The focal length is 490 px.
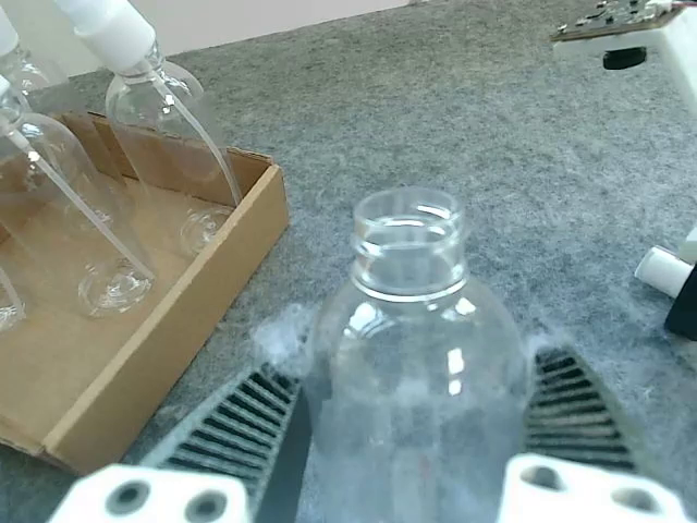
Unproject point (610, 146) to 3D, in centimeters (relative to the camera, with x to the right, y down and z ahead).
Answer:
(15.7, -6.8, 29.6)

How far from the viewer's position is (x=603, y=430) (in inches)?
3.46

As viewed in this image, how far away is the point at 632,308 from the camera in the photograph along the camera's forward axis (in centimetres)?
22.4

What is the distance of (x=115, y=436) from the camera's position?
0.188 meters

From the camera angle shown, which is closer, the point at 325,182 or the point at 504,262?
the point at 504,262

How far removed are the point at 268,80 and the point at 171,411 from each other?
26.3cm

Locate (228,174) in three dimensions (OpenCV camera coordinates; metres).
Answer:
(-0.058, -0.041, 0.236)

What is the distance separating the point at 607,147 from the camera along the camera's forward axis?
0.969ft

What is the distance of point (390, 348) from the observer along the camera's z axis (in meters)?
0.107

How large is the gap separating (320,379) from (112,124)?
0.505ft

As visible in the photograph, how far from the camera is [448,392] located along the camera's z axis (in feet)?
0.343

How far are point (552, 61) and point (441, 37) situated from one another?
89mm

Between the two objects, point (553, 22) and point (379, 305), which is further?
point (553, 22)

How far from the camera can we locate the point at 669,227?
253 mm

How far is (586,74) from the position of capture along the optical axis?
0.346 metres

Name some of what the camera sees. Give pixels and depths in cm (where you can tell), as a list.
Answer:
- uncapped bottle [407,252]
- cardboard box [163,349]: 19.7 cm

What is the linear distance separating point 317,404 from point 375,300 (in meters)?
0.030

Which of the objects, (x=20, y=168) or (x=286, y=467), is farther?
(x=20, y=168)
